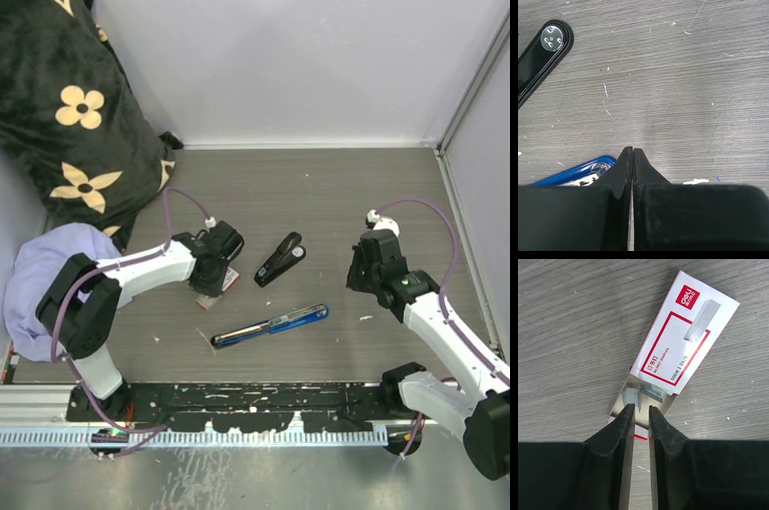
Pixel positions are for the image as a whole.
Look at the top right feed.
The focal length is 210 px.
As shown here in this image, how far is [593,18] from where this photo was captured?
23.6 cm

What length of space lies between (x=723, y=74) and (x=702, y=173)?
0.11 m

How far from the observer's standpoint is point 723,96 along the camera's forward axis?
0.740 feet

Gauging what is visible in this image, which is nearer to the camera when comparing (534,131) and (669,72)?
(669,72)

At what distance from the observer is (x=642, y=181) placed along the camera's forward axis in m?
0.08

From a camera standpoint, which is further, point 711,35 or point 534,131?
point 534,131

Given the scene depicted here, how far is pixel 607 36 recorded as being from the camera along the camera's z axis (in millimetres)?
236

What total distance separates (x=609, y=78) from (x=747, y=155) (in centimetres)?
17.9

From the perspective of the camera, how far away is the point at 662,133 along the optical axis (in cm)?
24.0

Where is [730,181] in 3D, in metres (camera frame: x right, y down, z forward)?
(0.099, 0.064, 0.235)

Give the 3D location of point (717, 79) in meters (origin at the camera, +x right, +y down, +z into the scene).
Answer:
(0.080, -0.050, 0.224)

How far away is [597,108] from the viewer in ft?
0.81

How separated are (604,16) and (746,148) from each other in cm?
21.8

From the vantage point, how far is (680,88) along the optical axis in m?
0.23

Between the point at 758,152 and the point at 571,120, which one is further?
the point at 571,120

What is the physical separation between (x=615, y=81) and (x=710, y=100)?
0.11 m

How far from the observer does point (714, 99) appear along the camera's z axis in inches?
8.95
